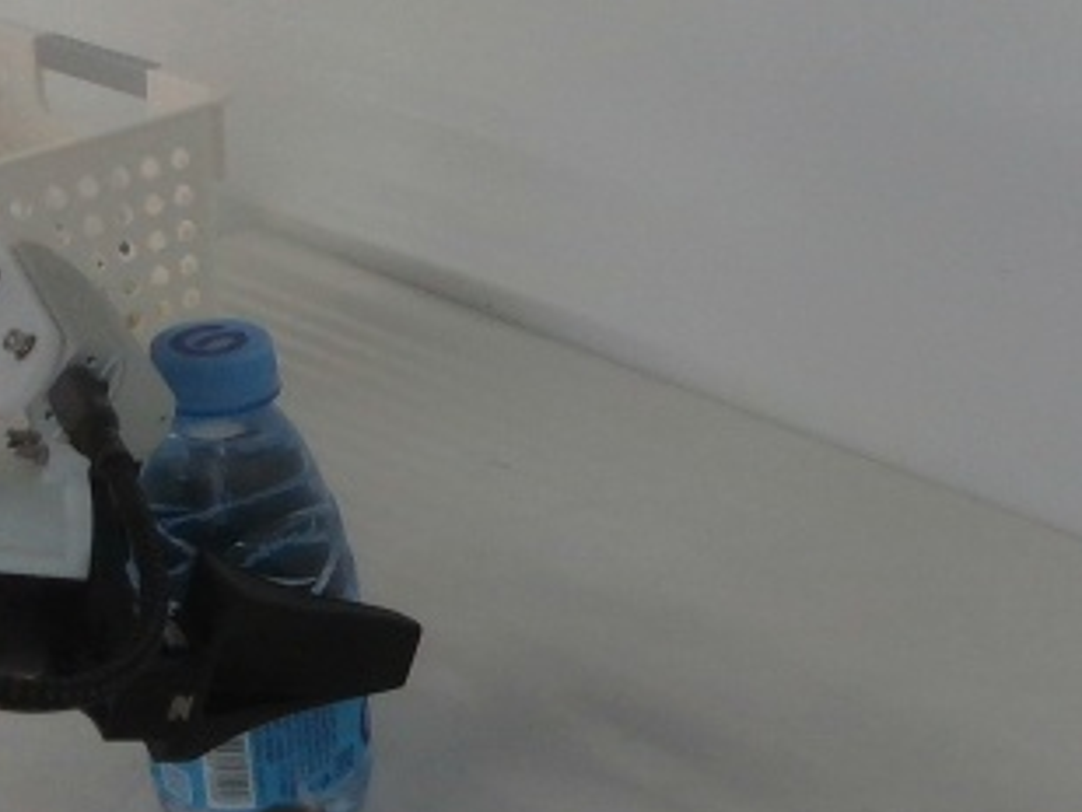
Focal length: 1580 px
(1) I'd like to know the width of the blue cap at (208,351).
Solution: In reality, the blue cap at (208,351) is 0.029 m wide.
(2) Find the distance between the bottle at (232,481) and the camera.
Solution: From the look of it, the bottle at (232,481) is 0.425 m from the camera.
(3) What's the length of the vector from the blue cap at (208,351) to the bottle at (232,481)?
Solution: The distance of the blue cap at (208,351) from the bottle at (232,481) is about 0.035 m.
